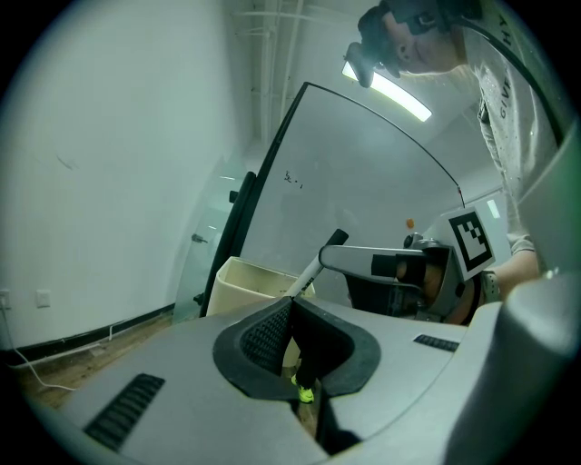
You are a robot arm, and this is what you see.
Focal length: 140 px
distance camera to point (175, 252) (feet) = 4.4
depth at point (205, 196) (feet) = 5.5
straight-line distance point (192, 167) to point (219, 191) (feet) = 2.1
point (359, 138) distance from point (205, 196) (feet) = 6.3
